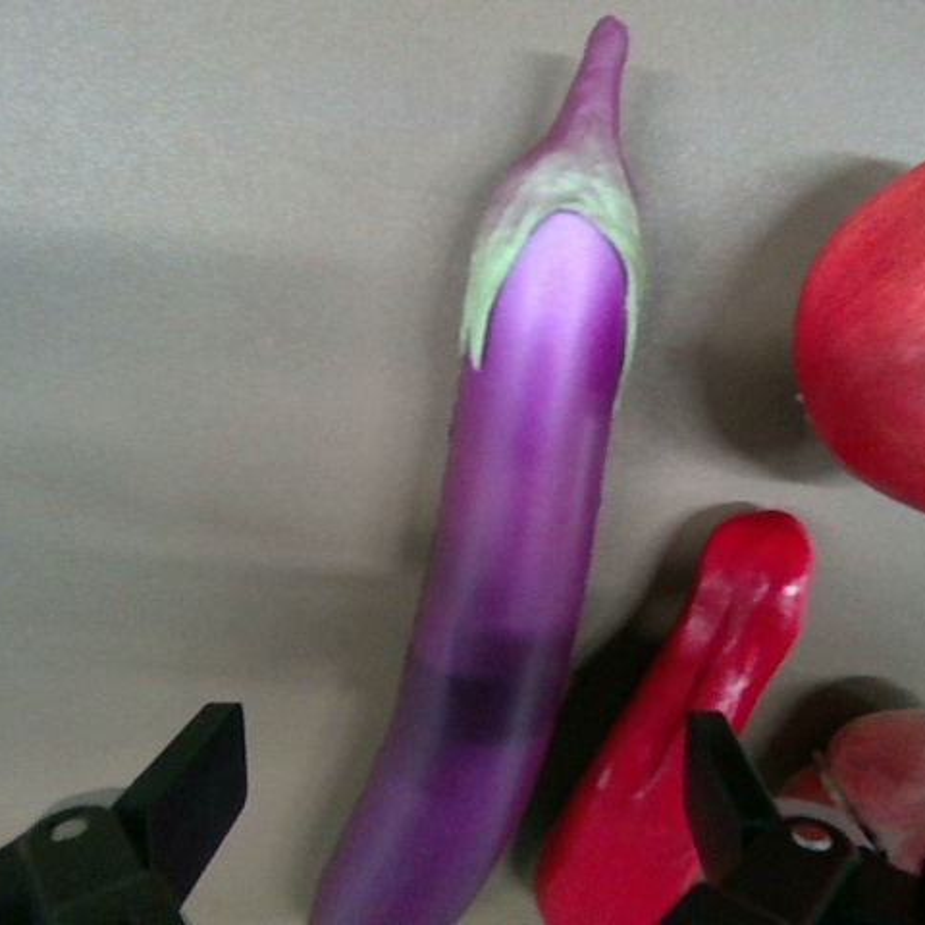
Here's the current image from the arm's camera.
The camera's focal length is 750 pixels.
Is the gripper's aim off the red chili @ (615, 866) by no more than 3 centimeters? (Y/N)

N

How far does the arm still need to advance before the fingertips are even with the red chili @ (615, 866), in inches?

Around 0.9 inches to go.

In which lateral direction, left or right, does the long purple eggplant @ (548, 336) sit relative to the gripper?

My answer: right.

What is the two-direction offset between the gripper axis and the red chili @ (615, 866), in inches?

You'd move 1.4 inches right and 1.6 inches down.

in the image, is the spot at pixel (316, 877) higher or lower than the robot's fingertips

The spot at pixel (316, 877) is lower in the image.

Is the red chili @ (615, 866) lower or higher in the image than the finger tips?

The red chili @ (615, 866) is lower in the image.

